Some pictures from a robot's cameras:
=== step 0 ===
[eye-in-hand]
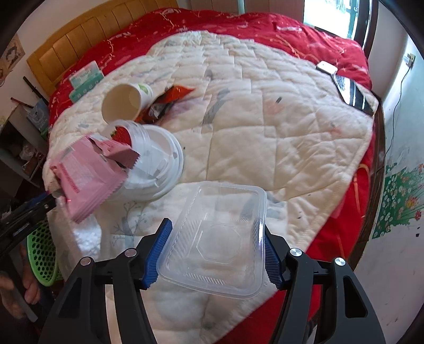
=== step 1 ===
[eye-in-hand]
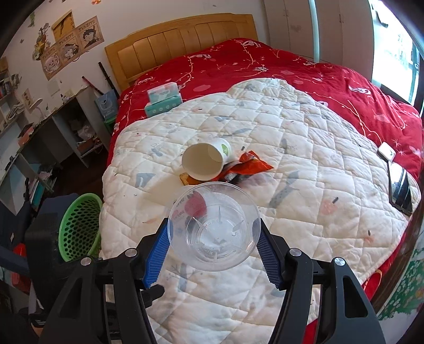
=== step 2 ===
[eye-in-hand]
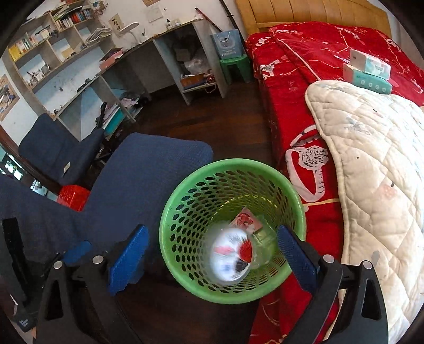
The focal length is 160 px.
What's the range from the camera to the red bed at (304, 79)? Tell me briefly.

Roughly 14.6 in.

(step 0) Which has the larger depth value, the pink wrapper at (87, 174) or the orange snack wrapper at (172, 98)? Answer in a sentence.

The orange snack wrapper is the farther one.

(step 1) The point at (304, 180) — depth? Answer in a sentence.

I'd say 9.6 in.

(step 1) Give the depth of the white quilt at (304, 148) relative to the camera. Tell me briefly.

Estimated at 12.4 in.

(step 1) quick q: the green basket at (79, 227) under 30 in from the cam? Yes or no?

yes

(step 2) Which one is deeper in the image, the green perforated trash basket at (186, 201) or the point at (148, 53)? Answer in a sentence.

The point at (148, 53) sits farther back.

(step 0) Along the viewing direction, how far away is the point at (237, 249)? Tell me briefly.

Looks like 4.4 in.

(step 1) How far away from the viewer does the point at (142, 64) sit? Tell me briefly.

Around 50.0 in.

